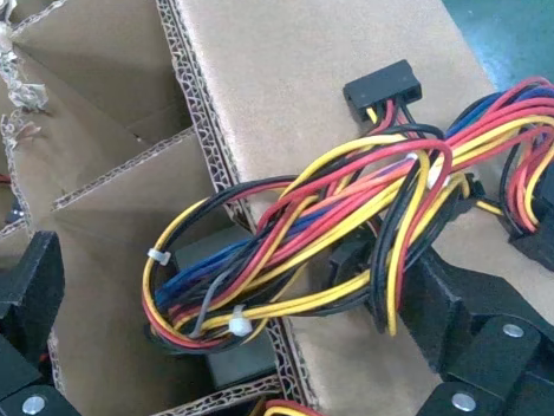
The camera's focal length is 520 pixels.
Is the camera closer to point (136, 309) than to point (188, 329)?
no
Give an estimate of the distance between point (264, 316) and point (84, 11). I need it in cm.
approx. 17.7 cm
Which has the larger depth value, point (521, 44) or point (434, 313)?
point (521, 44)
